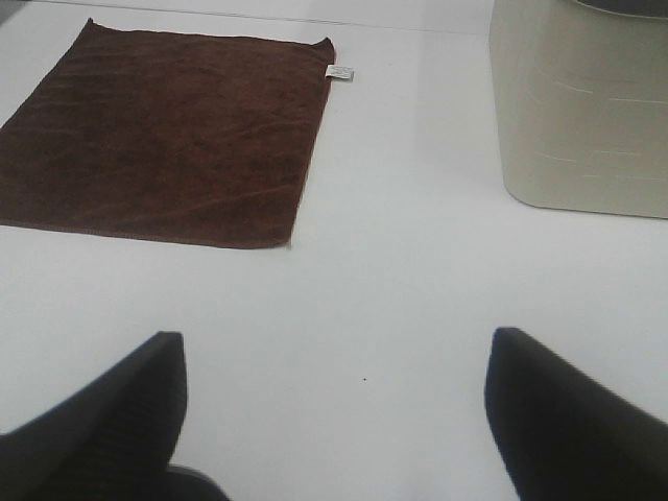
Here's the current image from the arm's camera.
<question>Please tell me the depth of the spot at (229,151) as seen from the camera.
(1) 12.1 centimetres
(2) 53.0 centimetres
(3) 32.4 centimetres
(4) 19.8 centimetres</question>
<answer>(2)</answer>
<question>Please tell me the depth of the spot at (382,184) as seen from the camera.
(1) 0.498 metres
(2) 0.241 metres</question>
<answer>(1)</answer>
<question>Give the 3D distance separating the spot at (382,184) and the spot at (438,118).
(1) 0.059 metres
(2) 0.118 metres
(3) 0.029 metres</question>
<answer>(2)</answer>
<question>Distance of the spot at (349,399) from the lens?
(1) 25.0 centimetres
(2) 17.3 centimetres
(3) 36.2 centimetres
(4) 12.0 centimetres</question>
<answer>(3)</answer>
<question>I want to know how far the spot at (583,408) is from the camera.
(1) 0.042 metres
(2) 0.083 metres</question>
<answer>(2)</answer>
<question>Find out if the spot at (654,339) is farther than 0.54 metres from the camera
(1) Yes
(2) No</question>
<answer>(2)</answer>
